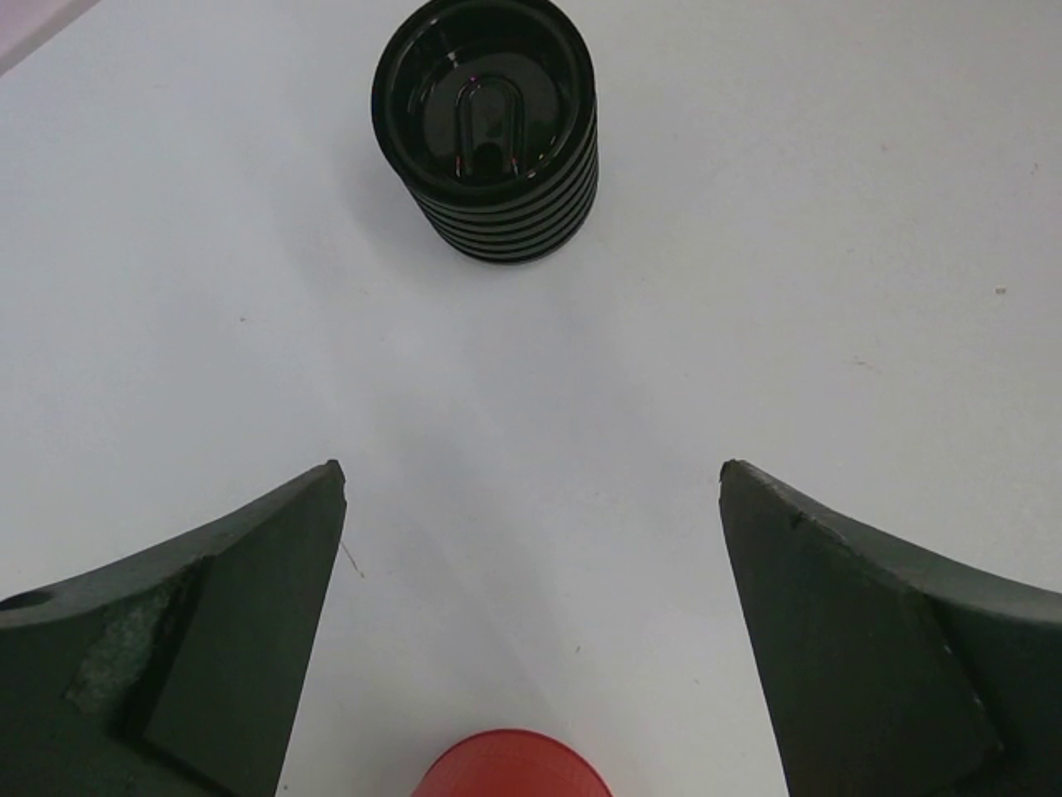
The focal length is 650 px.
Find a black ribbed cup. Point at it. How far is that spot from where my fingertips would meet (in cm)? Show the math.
Where the fingertips would meet: at (528, 480), depth ~ 14.9 cm
Black ribbed cup: at (485, 98), depth ~ 27.6 cm
Ahead = object depth - fingertip depth = 27.6 - 14.9 = 12.7 cm
Right of the fingertips ~ -2.0 cm
Down from the fingertips ~ -14.8 cm
Total distance = sqrt(ahead**2 + right**2 + down**2) = sqrt(12.7**2 + (-2.0)**2 + (-14.8)**2) = 19.6 cm
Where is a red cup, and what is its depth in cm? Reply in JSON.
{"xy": [495, 762], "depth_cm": 28.5}
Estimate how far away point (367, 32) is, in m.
0.374
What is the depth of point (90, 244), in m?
0.390
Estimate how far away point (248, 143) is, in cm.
37.9
